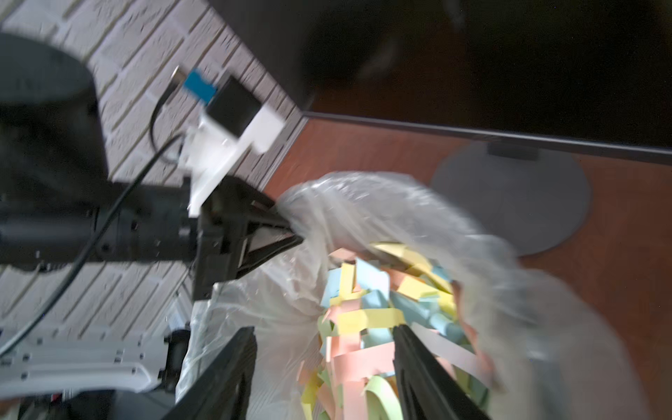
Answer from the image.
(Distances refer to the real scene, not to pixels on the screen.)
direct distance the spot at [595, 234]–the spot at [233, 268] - 41 cm
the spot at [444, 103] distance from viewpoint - 24 cm
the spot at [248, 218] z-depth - 17 cm
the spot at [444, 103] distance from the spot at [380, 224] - 14 cm
